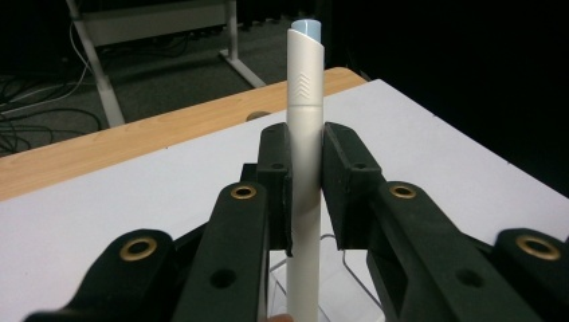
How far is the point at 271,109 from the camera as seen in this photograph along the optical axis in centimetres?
48.7

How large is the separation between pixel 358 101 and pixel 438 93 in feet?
1.874

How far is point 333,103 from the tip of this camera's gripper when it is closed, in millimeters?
393

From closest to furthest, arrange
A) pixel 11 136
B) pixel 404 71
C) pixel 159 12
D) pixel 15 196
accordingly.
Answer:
pixel 15 196
pixel 404 71
pixel 11 136
pixel 159 12

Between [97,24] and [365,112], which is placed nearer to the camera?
[365,112]

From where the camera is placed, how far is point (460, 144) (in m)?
0.437

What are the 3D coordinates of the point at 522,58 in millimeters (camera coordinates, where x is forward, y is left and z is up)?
(682, -562, 243)

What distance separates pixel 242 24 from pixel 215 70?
69.5 cm

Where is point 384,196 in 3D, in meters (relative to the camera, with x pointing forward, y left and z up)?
(0.075, -0.026, -0.009)

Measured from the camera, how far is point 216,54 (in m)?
1.977

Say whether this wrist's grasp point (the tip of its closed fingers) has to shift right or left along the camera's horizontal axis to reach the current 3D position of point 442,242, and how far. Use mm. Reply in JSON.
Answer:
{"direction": "right", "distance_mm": 22}

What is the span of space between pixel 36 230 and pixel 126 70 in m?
1.740

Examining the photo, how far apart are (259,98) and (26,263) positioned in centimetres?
37.1

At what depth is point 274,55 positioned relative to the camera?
203.9 cm

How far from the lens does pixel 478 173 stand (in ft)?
1.297

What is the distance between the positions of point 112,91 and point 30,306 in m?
1.561

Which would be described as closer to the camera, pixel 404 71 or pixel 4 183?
pixel 4 183

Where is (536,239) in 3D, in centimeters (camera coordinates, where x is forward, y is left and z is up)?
(6.2, -5.4, -1.7)

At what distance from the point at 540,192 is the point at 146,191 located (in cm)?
49.5

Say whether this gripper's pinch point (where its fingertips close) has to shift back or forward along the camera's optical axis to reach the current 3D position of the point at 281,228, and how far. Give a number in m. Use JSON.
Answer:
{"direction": "back", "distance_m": 0.029}

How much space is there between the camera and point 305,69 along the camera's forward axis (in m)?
0.096

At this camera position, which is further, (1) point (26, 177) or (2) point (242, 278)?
(1) point (26, 177)

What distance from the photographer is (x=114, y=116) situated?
1.412 m

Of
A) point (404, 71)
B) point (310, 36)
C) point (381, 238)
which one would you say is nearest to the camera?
point (381, 238)

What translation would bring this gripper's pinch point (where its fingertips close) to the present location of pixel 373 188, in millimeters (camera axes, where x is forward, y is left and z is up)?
(-32, -15, -6)

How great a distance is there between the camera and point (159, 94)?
1595 mm

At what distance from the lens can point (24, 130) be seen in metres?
1.339
